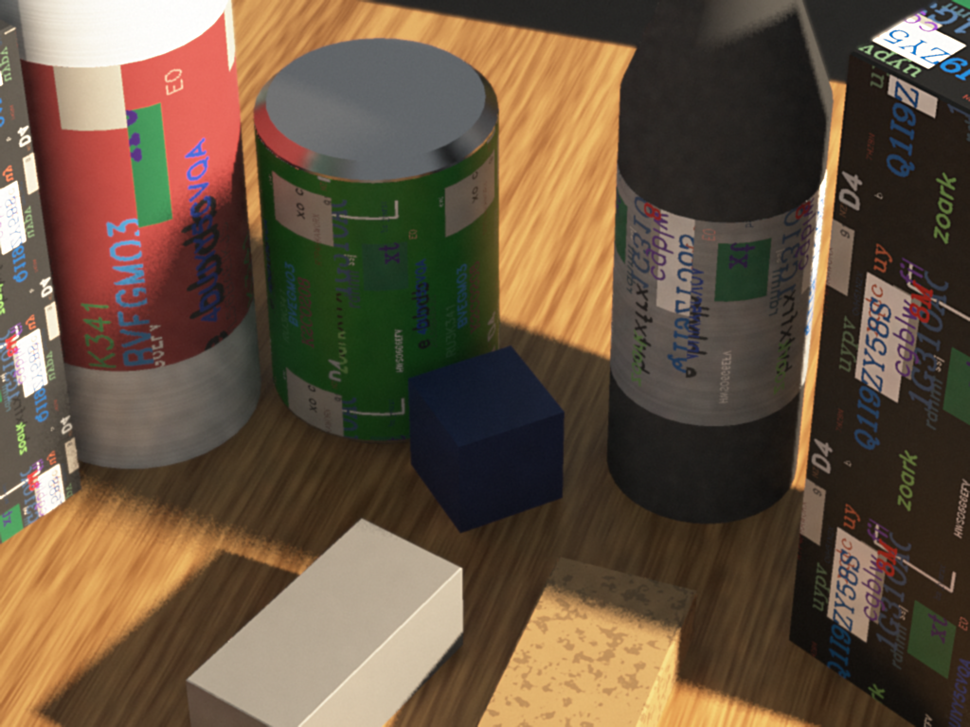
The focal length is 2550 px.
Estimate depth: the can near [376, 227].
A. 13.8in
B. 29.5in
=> B
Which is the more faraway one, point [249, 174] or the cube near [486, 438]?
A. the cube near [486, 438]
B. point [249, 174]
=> B
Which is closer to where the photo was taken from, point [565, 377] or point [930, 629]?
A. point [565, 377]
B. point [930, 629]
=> B
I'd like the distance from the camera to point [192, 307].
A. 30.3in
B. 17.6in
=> A
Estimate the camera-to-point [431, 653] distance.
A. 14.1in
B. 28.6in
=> B
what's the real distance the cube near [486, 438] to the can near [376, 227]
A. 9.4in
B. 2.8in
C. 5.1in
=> B
